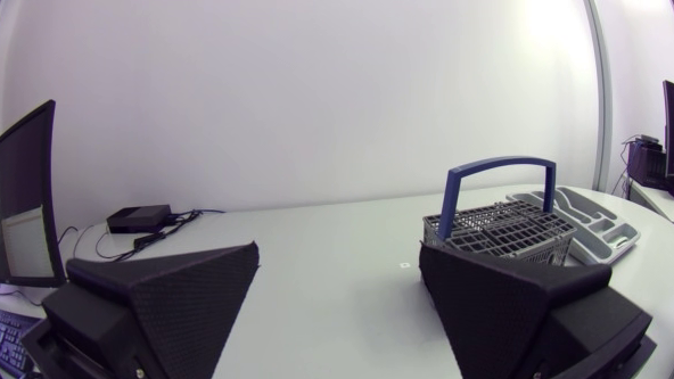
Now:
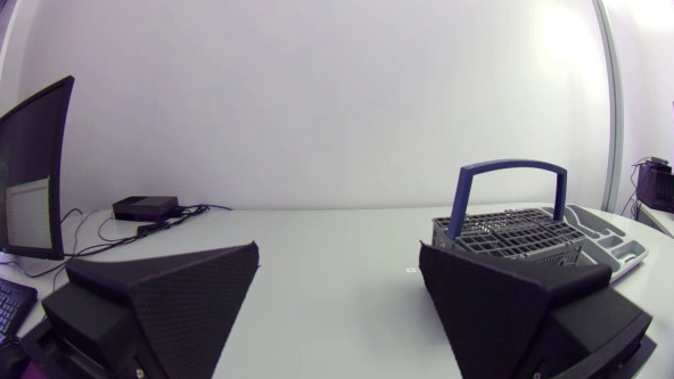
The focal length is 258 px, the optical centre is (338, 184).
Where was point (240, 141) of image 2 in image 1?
[228, 144]
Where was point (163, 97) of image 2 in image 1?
[147, 105]
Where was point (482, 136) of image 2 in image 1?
[470, 122]
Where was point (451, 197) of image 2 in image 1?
[441, 188]
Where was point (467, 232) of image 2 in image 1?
[457, 232]
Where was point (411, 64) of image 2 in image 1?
[395, 55]
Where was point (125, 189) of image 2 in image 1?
[117, 200]
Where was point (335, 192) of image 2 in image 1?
[326, 188]
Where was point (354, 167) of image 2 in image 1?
[343, 162]
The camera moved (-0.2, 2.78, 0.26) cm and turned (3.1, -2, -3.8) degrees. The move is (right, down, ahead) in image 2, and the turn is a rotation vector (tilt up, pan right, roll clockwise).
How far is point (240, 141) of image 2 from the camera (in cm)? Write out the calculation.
Match in image 1: (228, 144)
Lens distortion: too large to triangulate
Depth by eye ≈ 76.0 cm
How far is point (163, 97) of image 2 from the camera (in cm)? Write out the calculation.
Match in image 1: (147, 105)
Lens distortion: too large to triangulate
Depth by eye ≈ 71.1 cm
